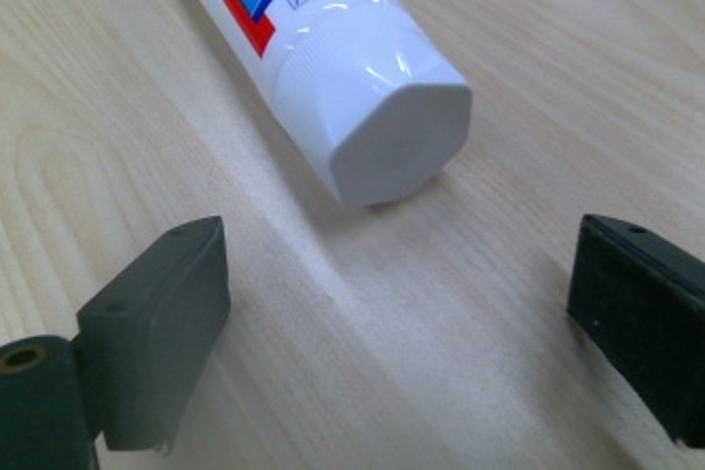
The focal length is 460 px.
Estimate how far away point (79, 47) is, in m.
0.146
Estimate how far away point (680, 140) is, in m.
0.125
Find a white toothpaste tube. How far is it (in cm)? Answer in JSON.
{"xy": [367, 94], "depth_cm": 8.4}
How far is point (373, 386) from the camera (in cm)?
9.5
